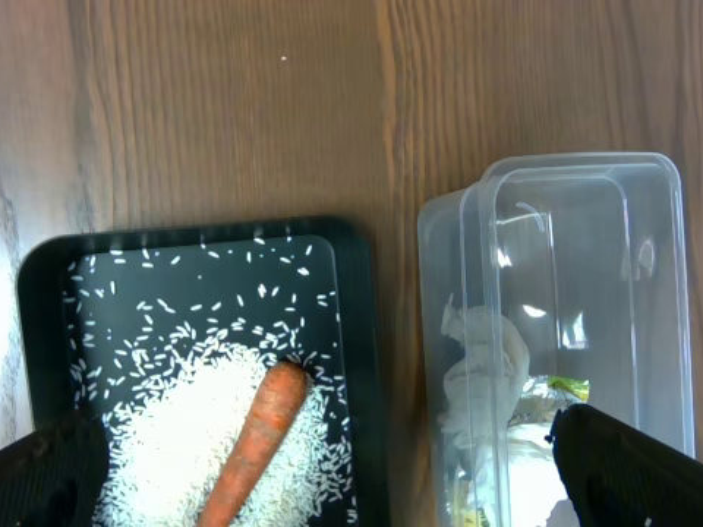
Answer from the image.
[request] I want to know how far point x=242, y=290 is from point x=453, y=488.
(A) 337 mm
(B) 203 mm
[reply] (B) 203 mm
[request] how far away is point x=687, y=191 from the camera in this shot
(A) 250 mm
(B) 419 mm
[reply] (B) 419 mm
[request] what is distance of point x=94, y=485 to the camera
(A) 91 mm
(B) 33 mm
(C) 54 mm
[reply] (A) 91 mm
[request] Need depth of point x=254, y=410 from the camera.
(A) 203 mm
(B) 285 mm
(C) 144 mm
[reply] (B) 285 mm
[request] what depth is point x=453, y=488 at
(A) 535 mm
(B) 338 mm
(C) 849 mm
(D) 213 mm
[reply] (B) 338 mm
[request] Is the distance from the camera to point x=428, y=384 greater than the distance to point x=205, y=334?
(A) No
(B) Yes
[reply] (B) Yes
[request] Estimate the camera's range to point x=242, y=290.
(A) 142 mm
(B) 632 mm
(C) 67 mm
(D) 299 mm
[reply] (D) 299 mm
